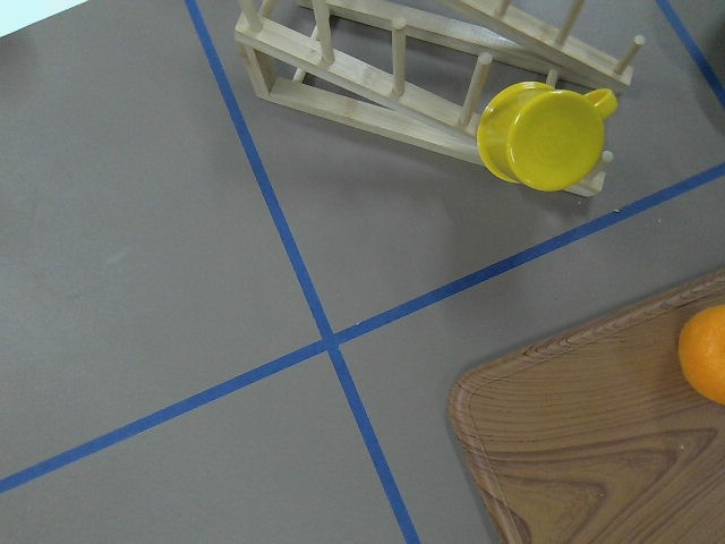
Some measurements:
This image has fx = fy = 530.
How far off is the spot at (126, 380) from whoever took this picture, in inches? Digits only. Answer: 17.1
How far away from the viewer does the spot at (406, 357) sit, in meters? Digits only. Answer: 0.427
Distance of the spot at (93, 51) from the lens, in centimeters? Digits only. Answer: 49.3
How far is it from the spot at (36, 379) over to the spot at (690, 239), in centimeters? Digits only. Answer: 55.6
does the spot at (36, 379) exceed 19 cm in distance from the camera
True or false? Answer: true
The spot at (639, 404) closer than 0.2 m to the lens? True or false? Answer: false
